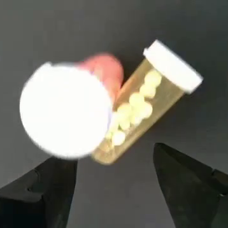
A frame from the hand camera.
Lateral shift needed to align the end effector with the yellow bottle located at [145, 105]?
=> Right 1.3 cm
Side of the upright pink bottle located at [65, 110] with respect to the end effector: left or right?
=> Left
